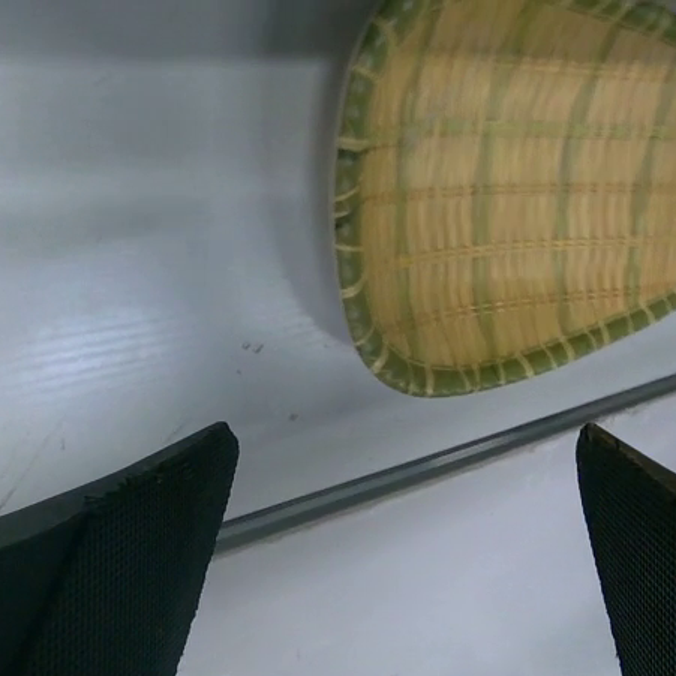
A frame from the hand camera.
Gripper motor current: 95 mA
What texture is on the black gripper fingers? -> A fine grid of small bumps
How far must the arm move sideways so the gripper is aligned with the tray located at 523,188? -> right by 2.0 in
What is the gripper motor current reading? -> 95 mA
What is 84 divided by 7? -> 12
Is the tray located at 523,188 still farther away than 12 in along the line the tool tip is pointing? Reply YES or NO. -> NO
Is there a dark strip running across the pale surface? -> Yes
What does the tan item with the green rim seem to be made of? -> Woven bamboo or straw
